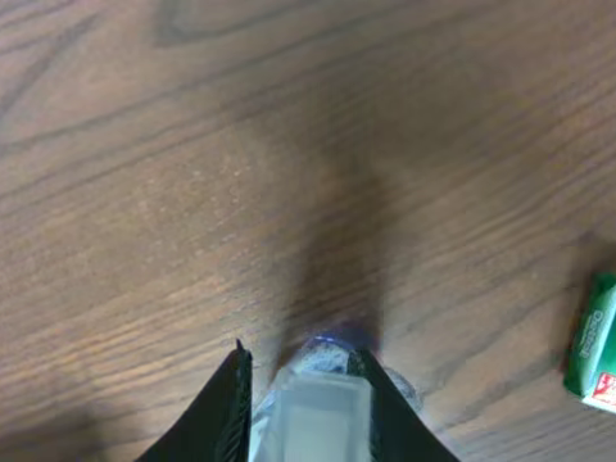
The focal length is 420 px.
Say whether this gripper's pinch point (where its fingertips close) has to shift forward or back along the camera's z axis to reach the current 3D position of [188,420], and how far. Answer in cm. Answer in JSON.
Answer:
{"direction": "back", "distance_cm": 2.8}

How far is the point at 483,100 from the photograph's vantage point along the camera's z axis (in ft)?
0.681

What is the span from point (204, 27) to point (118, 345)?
0.183m

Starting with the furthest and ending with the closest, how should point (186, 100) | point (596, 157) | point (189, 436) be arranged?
point (186, 100) > point (596, 157) > point (189, 436)

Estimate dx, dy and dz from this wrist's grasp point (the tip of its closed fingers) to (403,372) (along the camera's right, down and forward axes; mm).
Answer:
(50, 37, 115)

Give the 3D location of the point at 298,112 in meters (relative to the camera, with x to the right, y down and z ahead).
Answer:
(-0.005, -0.063, 0.219)

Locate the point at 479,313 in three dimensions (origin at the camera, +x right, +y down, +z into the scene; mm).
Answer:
(84, 41, 206)

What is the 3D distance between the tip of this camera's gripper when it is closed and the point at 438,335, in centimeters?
13.3

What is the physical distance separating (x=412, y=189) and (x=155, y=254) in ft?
0.466

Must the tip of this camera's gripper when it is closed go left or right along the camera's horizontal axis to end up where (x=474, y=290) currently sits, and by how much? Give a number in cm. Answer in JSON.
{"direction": "right", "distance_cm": 8.4}

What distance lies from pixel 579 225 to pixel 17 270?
0.305m

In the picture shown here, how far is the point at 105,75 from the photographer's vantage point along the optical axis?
0.766 feet

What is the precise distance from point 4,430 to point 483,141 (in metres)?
0.312

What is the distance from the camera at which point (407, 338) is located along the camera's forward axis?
210 millimetres

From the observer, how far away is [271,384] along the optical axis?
21.9 cm

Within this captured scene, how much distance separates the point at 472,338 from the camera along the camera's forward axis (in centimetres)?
20.6

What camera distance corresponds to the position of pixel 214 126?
225 millimetres

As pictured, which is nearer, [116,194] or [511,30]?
[511,30]

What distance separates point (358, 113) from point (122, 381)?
0.195 metres

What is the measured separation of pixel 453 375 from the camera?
0.207 meters

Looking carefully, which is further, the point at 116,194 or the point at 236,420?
the point at 116,194

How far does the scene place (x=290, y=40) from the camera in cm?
22.0

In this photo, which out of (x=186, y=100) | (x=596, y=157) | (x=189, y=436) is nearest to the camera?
(x=189, y=436)

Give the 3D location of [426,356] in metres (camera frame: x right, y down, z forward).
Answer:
(0.059, 0.062, 0.209)

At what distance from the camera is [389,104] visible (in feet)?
0.701

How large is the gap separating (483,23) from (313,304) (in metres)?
0.165

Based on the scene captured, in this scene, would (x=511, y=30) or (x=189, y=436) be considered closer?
(x=189, y=436)
